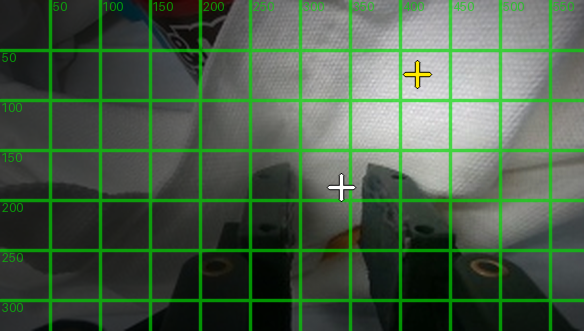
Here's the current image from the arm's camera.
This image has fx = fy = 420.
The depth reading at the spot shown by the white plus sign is four inches.
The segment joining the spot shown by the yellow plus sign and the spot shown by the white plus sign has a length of one inch.
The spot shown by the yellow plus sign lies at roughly four inches from the camera.
